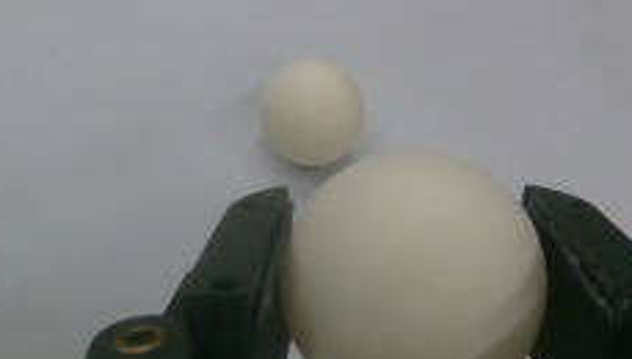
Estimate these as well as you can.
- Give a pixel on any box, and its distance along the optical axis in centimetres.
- I can't find the box in this picture.
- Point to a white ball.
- (415, 283)
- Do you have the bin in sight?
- No
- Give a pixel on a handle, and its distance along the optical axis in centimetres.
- There isn't a handle in this view.
